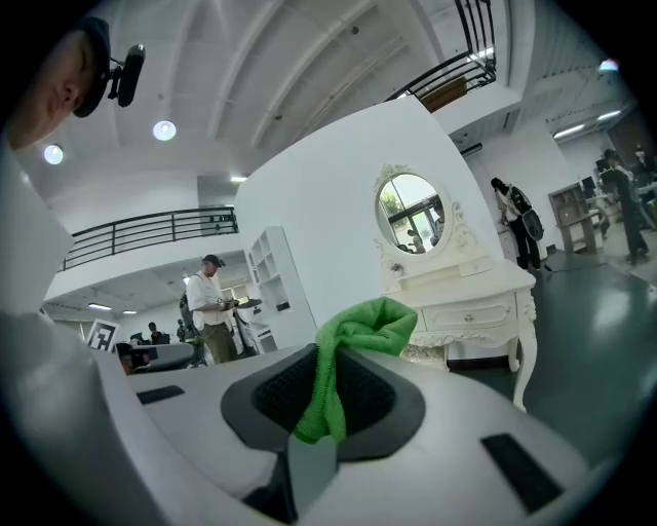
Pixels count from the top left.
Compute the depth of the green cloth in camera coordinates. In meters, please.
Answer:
Approx. 0.11 m.
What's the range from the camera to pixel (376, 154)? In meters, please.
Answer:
Approx. 1.01 m.
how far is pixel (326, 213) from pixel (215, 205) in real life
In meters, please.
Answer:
Approx. 4.27 m.
